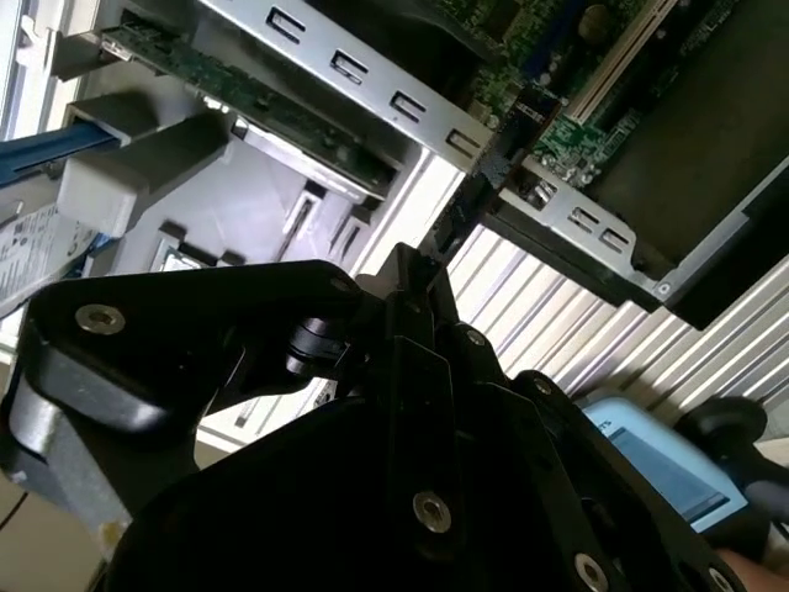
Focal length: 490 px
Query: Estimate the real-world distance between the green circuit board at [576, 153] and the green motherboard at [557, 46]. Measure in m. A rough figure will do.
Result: Approx. 0.07 m
